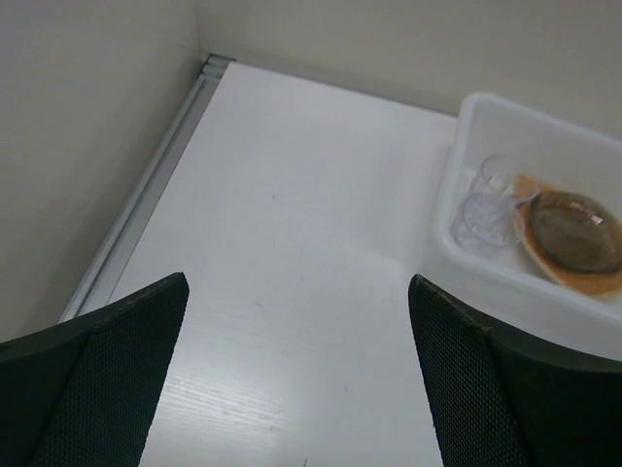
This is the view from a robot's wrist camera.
From the lens, pixel (x=300, y=379) is about 442 mm away.
The segment joining pixel (x=585, y=149) and pixel (x=300, y=379) has a length of 531 mm.
From where the picture was taken, pixel (x=585, y=149) is about 565 mm away.
Looking through the camera, pixel (x=259, y=17) is about 656 mm away.
Along the camera's viewing axis, pixel (x=126, y=39) is 490 mm out.
From the viewpoint of this photo, pixel (x=268, y=114) is 654 mm away.
In the real scene, pixel (x=268, y=114) and pixel (x=259, y=17) are separated by 171 mm, point to point.
